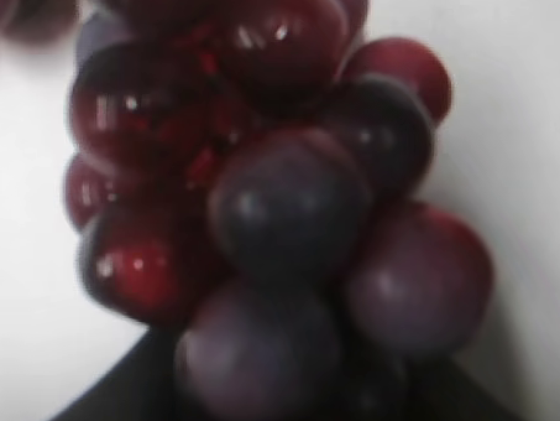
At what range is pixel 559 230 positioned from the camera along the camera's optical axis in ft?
0.470

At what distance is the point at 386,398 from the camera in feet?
0.298

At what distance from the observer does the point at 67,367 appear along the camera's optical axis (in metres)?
0.146

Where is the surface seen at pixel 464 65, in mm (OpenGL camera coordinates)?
(43, 34, -143)

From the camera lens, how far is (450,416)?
78 mm

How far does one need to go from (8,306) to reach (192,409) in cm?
7.9

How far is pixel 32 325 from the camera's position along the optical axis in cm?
14.6

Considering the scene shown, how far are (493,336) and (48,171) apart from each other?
4.39 inches

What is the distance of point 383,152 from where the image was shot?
90 mm

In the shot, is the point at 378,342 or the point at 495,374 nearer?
the point at 378,342

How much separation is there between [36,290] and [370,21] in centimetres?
10.2

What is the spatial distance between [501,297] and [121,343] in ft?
0.293

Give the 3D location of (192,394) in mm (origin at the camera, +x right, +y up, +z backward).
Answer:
(-12, -25, -86)

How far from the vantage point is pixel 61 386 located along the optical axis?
14.6 centimetres

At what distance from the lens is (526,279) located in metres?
0.144

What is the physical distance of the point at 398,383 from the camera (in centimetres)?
9.0

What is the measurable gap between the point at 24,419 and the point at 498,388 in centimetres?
11.0

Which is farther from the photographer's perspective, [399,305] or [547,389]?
[547,389]

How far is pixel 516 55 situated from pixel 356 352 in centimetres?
8.7

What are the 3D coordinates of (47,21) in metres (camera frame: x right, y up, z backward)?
(-0.057, 0.046, -0.146)

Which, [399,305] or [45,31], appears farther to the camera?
[45,31]
